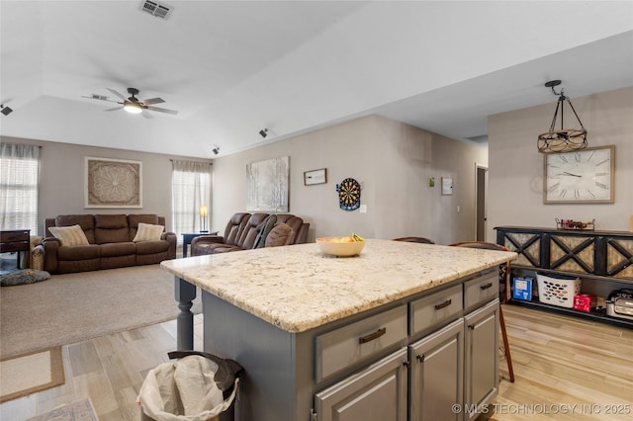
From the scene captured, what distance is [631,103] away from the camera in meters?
3.36

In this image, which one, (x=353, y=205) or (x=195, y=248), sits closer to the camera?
(x=353, y=205)

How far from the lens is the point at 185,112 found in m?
6.19

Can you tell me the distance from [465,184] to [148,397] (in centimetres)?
637

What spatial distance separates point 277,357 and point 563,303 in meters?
3.91

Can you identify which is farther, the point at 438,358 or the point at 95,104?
the point at 95,104

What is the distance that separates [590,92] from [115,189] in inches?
332

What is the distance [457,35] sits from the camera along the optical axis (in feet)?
9.06

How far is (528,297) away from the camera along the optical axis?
3744mm

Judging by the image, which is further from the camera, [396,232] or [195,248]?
[195,248]

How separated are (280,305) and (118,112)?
676 cm

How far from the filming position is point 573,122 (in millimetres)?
3770

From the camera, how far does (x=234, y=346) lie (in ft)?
3.96

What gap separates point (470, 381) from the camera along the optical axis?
5.25 feet

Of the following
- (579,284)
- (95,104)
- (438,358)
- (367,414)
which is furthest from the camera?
(95,104)

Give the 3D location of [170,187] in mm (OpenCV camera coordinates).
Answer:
(-3636, -579, 7766)

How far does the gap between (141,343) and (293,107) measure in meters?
3.67

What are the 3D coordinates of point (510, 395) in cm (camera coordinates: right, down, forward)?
(127, 121, 204)

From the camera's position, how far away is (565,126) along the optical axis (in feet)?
12.6

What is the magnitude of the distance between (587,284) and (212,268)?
4.31 m

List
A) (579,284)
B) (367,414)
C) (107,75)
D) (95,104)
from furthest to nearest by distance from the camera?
(95,104), (107,75), (579,284), (367,414)

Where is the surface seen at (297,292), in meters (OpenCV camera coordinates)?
(-0.07, 0.29, 1.10)

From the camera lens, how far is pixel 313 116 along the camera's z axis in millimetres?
4762
